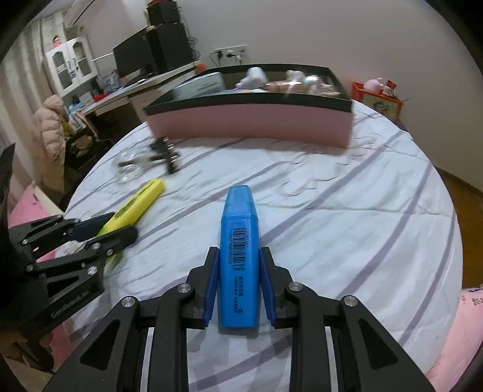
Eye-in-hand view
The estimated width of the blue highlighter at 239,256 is 2.3cm.
